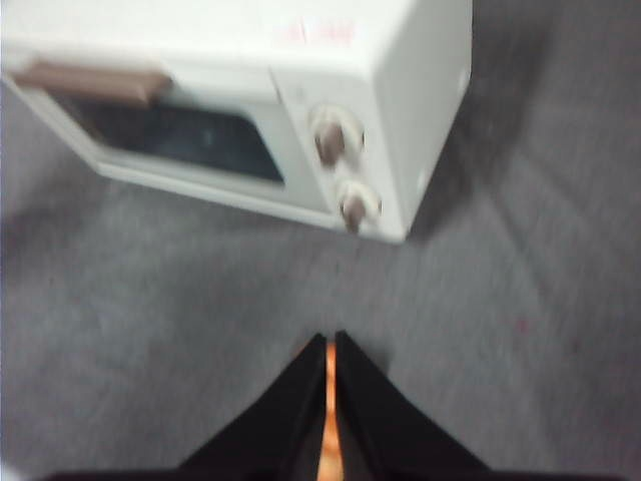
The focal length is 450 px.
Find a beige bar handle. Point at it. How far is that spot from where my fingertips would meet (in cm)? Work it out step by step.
Where the fingertips would meet: pixel (332, 347), depth ≈ 12.3 cm
Beige bar handle: pixel (132, 87), depth ≈ 29.1 cm
Ahead = object depth − fingertip depth = 29.1 − 12.3 = 16.8 cm
Right of the fingertips ≈ -12.6 cm
Down from the fingertips ≈ -12.7 cm
Total distance = √(ahead² + right² + down²) = √(16.8² + (-12.6)² + (-12.7)²) = 24.5 cm
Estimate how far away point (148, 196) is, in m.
0.515
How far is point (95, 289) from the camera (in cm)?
46.1
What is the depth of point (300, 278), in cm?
41.1
